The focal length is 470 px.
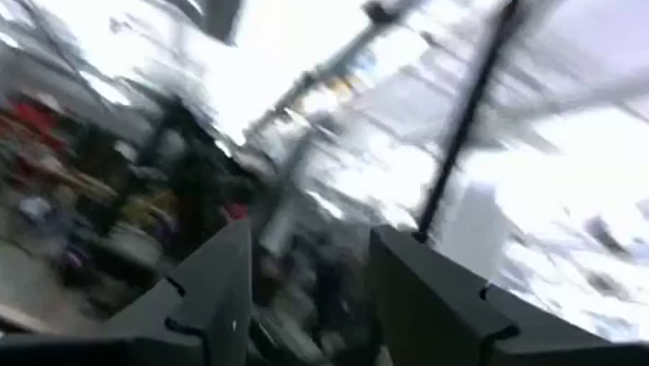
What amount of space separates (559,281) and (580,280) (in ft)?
0.383

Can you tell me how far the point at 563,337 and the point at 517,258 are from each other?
334.6 centimetres

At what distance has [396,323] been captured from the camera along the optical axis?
0.092m

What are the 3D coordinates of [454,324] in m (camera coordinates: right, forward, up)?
(0.019, 0.071, -0.021)

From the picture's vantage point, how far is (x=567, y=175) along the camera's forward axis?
2.943m

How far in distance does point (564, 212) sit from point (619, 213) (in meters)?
0.275

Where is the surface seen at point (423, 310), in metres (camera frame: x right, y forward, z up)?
(0.016, 0.081, -0.021)

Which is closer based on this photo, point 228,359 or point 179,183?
point 228,359

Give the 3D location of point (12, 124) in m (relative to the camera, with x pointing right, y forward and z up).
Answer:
(-2.190, 3.021, 0.406)

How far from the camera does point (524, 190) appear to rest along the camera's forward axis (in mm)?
3091

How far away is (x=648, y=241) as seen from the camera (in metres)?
2.833

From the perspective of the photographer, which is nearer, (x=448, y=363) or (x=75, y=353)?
(x=75, y=353)

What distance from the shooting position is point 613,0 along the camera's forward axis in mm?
2043

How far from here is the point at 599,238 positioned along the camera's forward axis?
9.701 ft

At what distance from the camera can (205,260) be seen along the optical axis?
0.082 metres

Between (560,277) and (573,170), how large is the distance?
2.210 feet

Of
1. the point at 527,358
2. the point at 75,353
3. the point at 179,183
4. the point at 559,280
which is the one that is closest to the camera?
the point at 75,353

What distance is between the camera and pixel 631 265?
288.9cm

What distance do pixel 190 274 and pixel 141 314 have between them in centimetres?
1.4

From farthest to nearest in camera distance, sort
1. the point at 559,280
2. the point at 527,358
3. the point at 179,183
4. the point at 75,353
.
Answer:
the point at 559,280 → the point at 179,183 → the point at 527,358 → the point at 75,353

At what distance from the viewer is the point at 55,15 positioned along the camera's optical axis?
3.161 m

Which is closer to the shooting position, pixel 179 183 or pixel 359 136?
pixel 179 183

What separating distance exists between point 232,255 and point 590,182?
10.635ft
